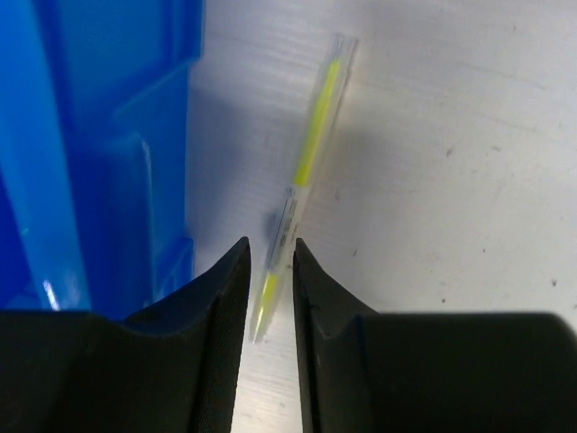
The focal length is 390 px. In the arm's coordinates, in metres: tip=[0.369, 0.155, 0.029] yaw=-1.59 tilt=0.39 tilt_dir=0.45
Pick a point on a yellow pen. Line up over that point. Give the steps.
Yellow pen: pixel (333, 71)
Where the gripper would land: (279, 223)
Offset right in the picture ≈ 0.019 m
Offset up in the picture ≈ 0.064 m
Picture right, in the arm's axes = (cos(yaw), sin(yaw)) = (cos(-1.59), sin(-1.59)) = (-0.019, -1.000)
Picture up, in the arm's axes = (-sin(yaw), cos(yaw)) = (1.000, -0.019)
Move = offset right × picture right + offset up × picture up = 0.019 × (-0.019, -1.000) + 0.064 × (1.000, -0.019) = (0.064, -0.020) m
Target = tip + move = (0.369, 0.155) + (0.064, -0.020) = (0.433, 0.135) m
Distance to move = √(0.064² + (-0.020)²) = 0.067 m
Lined up before the move (within 0.02 m)? 0.067 ≥ 0.02, so no
